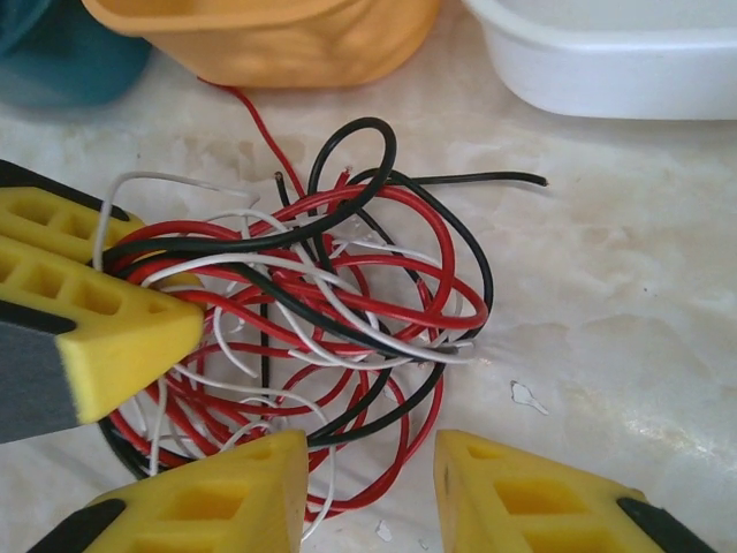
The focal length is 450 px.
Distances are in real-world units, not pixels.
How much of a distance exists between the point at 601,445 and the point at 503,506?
122 mm

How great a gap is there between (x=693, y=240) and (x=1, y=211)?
0.715ft

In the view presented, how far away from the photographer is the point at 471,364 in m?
0.181

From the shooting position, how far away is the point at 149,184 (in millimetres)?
250

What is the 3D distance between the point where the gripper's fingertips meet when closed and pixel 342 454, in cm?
10.6

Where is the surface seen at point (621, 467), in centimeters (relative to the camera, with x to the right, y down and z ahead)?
(8.9, 6.6, 15.9)

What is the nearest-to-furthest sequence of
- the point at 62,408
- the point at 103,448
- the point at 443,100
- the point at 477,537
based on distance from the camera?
the point at 477,537 → the point at 62,408 → the point at 443,100 → the point at 103,448

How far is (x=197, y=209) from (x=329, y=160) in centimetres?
7.7

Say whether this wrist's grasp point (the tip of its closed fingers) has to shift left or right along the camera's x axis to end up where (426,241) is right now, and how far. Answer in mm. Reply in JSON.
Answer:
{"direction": "right", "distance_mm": 24}

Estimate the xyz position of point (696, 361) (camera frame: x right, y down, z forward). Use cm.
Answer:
(11.5, 2.8, 15.7)

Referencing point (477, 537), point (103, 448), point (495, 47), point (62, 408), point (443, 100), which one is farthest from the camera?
point (103, 448)

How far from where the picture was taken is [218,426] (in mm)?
185

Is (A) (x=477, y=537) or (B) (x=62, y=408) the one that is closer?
(A) (x=477, y=537)

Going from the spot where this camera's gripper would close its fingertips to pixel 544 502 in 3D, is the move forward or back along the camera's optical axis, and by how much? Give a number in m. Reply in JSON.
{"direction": "back", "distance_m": 0.022}

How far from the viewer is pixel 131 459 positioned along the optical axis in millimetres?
152

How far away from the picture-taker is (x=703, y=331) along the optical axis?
15.7cm

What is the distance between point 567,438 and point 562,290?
55mm

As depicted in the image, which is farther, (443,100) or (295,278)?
(443,100)

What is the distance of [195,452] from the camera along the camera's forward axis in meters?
0.192

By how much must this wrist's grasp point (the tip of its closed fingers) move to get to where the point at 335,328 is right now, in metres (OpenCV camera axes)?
(-0.009, -0.023, 0.023)

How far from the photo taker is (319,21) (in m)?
0.155

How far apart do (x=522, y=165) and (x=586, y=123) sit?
29 mm

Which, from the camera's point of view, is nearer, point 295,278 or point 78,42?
point 295,278

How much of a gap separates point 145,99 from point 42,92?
51mm

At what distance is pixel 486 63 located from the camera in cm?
19.8

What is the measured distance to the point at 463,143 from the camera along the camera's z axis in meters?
0.196

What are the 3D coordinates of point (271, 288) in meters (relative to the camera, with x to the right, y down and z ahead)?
(-0.025, 0.002, 0.115)
